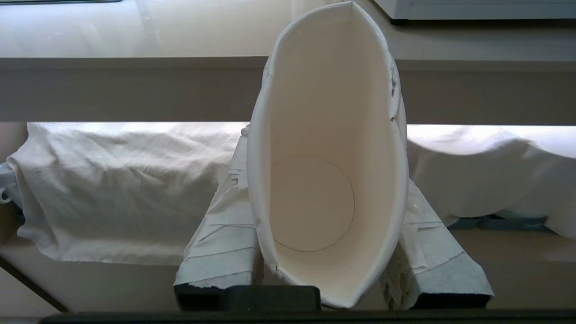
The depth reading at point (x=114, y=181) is 70.0cm.
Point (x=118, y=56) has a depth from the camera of 37.6cm.
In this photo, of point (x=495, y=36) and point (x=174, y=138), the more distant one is point (x=174, y=138).
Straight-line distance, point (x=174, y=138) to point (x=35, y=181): 34.3cm.
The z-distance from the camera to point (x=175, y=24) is 47.3cm.
